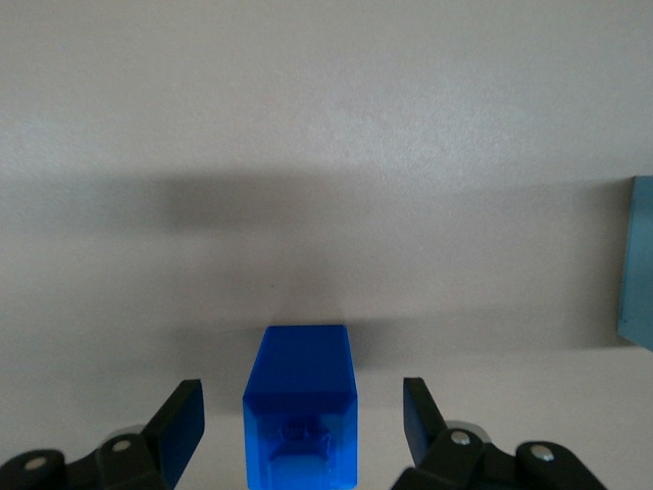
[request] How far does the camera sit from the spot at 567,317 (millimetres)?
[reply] 224 millimetres
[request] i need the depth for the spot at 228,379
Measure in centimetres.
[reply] 22.6 centimetres
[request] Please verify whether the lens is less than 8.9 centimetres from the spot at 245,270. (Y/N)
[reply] N
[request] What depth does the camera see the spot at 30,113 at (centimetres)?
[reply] 19.8 centimetres
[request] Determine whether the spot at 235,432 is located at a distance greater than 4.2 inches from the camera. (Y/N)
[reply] Y
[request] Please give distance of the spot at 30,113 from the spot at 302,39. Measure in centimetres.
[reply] 14.3 centimetres
